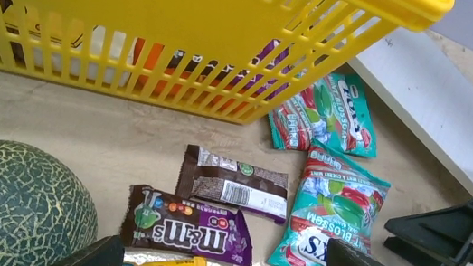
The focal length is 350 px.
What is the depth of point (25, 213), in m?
0.189
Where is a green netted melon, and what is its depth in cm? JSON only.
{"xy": [21, 212], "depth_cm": 18.8}
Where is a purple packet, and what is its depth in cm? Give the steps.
Pixel: (161, 221)
Opposite edges: (127, 214), (249, 235)
Apparent size = sqrt((249 - 127)^2 + (235 - 214)^2) = 124 px
Actual size: about 12.0 cm
Distance from the camera = focal length * actual size / apparent size = 350 * 12.0 / 124 = 33.9 cm
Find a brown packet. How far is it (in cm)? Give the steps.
Pixel: (213, 177)
Opposite edges: (181, 168), (286, 198)
Apparent size = sqrt((286 - 181)^2 + (198 - 168)^2) = 109 px
Actual size: about 12.3 cm
Distance from the camera = focal length * actual size / apparent size = 350 * 12.3 / 109 = 39.5 cm
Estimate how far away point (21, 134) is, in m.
0.311
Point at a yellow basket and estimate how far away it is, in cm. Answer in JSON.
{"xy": [207, 42], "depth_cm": 27.2}
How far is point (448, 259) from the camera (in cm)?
34.9
